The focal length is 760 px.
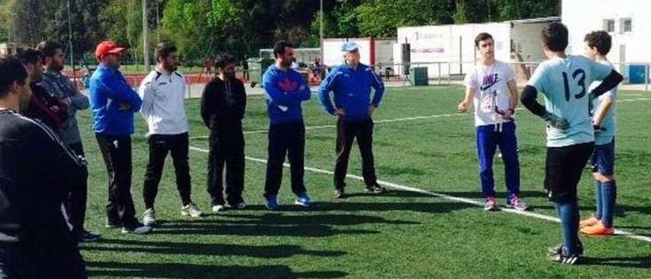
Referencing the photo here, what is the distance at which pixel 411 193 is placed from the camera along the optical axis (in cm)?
962

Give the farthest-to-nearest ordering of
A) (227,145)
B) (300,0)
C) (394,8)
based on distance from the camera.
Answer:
(300,0) → (394,8) → (227,145)

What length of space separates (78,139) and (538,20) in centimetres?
3548

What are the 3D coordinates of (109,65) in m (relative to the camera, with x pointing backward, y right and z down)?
(-7.75, -2.21, -0.76)

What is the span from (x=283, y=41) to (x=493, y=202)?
3.08 metres

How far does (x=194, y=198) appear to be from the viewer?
384 inches

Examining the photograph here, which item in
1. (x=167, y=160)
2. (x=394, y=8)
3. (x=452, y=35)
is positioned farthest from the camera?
(x=394, y=8)

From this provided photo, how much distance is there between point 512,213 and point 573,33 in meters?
31.2

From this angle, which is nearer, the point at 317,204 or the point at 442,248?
the point at 442,248

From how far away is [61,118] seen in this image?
6336 mm

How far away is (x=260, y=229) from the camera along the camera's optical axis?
7.93m

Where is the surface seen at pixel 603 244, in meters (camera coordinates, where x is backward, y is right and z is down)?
(-6.92, 2.53, 0.95)

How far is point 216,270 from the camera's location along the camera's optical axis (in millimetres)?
6478

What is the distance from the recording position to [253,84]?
126ft

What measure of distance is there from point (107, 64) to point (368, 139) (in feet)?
11.2

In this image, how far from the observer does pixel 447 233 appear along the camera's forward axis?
7501mm

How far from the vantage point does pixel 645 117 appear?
18336 mm

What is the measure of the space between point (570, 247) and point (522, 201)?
8.04ft

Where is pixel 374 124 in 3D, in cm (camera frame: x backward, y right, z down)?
(-1823, 118, -35)

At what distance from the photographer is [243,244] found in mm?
7342

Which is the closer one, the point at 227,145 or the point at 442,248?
the point at 442,248

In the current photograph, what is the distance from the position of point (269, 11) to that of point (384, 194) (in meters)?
68.6

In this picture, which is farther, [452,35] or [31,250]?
[452,35]
